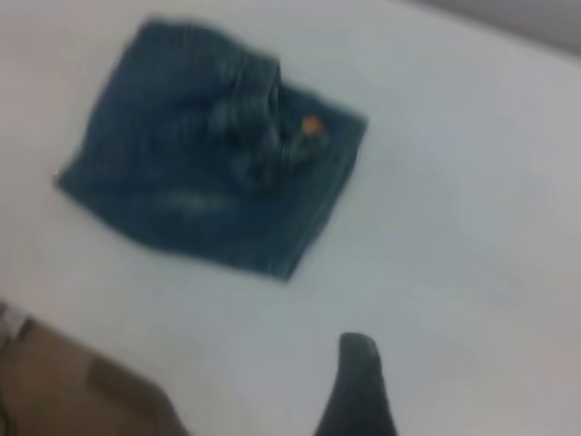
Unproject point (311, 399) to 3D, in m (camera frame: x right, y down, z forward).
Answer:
(0.023, 0.157, 0.493)

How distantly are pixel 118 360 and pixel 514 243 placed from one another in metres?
0.401

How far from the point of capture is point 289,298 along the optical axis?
0.535m

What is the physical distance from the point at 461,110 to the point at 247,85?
0.248 metres

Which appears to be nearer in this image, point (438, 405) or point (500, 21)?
point (438, 405)

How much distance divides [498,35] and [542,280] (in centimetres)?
33.1

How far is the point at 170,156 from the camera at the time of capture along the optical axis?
23.60 inches

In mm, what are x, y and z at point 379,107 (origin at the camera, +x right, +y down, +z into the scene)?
(107, -133, 636)

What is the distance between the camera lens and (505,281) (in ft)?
1.779

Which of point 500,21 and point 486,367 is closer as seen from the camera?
point 486,367

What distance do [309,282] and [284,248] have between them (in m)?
0.043

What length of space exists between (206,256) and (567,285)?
35.3 cm

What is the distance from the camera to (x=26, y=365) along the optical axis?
0.511 meters

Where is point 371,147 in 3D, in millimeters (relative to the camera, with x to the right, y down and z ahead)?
(95, -84, 613)

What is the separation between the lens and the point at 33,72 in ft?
2.173

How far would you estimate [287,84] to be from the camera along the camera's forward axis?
651 millimetres

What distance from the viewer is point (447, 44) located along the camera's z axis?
26.92 inches

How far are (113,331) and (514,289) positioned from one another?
0.386 m

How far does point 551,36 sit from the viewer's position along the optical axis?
72.0 cm

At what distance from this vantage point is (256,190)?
578 millimetres

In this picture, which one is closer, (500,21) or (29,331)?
(29,331)
